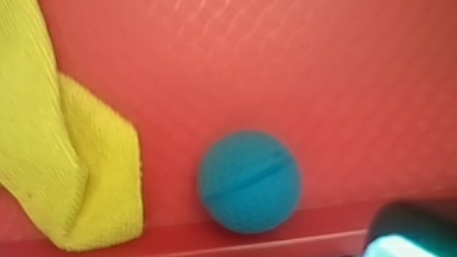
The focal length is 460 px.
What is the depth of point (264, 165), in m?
0.18
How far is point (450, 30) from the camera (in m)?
0.21
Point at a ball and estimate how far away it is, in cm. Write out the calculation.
Location: (250, 178)
Edges: (199, 182), (301, 182)
Size in pixels = 301 − 199 = 102 px
True size ≈ 4.0 cm
Depth = focal length × true size ÷ size in pixels = 460 × 4.0 ÷ 102 = 18.0 cm
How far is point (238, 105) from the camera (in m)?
0.21
